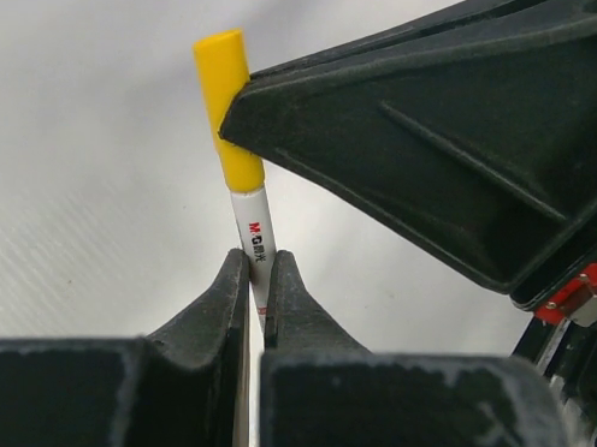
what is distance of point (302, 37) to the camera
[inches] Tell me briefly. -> Point (302, 37) sits about 13.6 inches away.
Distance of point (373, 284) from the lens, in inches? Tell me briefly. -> Somewhere near 12.3 inches.
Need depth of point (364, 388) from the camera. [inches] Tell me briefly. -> It's 1.3 inches away.
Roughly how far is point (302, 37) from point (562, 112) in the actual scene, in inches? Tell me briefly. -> Just about 10.8 inches.
